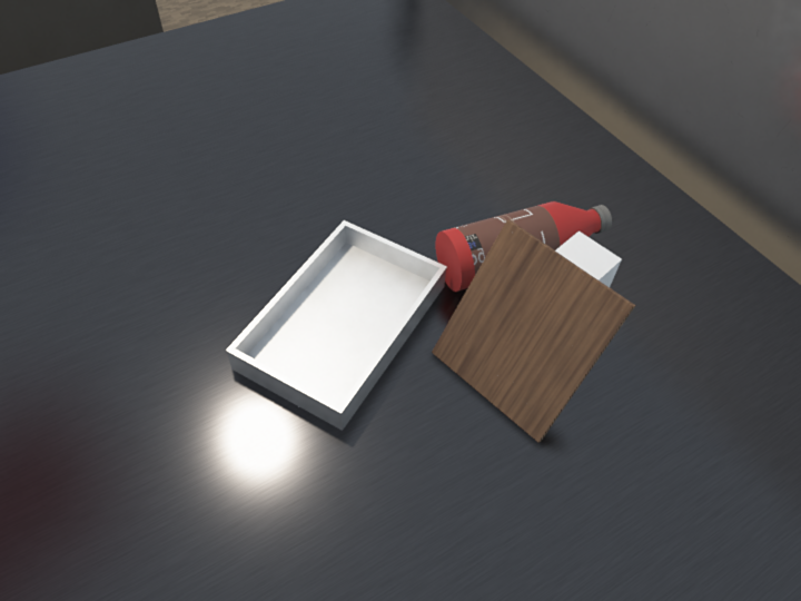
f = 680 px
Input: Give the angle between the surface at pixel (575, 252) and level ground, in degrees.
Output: 0 degrees.
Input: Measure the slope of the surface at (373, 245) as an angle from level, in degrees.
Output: 89 degrees.
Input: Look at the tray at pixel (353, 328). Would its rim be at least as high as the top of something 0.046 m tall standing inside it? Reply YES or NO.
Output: NO.
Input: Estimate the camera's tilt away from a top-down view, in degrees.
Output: 38 degrees.
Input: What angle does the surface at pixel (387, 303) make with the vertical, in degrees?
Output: 90 degrees.
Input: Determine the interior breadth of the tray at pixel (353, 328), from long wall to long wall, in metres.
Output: 0.118 m.
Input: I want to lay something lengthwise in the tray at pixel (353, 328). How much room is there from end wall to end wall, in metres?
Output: 0.192 m.
